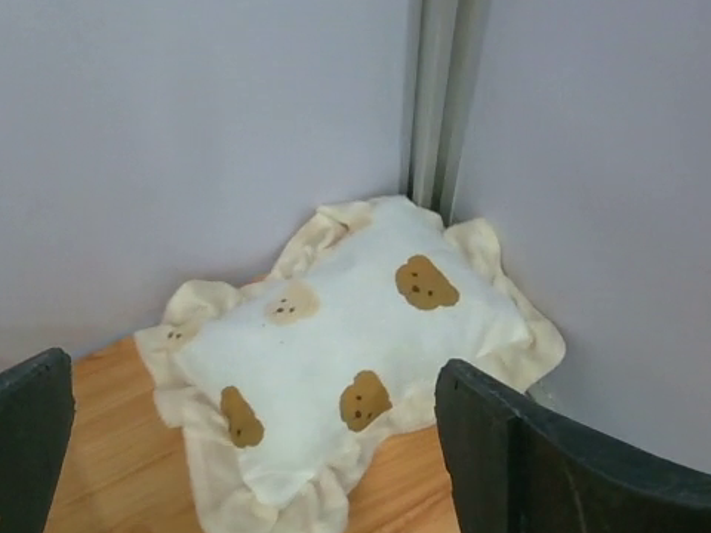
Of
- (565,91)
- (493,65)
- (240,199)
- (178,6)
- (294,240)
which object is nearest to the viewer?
(178,6)

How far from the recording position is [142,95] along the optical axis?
0.986 feet

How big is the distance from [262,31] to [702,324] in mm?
240

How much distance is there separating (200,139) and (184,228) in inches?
2.89

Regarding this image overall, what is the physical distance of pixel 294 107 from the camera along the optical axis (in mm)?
362

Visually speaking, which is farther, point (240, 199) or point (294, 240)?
point (294, 240)

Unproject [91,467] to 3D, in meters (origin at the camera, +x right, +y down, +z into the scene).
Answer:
(-0.179, 0.136, 0.406)

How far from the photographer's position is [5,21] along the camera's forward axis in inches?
9.39

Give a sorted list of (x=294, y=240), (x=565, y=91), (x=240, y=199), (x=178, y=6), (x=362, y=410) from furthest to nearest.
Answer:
(x=294, y=240) → (x=240, y=199) → (x=362, y=410) → (x=565, y=91) → (x=178, y=6)

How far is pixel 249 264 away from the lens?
0.466 m

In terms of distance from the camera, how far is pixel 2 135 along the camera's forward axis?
275 mm

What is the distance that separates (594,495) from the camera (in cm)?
7.4

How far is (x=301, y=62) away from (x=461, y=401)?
25.9 centimetres

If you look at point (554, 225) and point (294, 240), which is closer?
point (554, 225)

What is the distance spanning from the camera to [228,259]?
447 millimetres

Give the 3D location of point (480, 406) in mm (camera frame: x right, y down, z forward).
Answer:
(21, 24, 113)

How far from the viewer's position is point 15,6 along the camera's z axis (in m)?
0.236

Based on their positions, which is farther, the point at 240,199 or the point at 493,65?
the point at 240,199

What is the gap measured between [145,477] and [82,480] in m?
0.044

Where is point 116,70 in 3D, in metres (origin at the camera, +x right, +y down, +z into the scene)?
(-0.110, -0.090, 0.283)

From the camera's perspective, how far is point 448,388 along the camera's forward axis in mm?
132

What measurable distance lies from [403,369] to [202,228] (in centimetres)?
15.5

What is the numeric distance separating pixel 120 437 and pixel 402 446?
0.190 metres
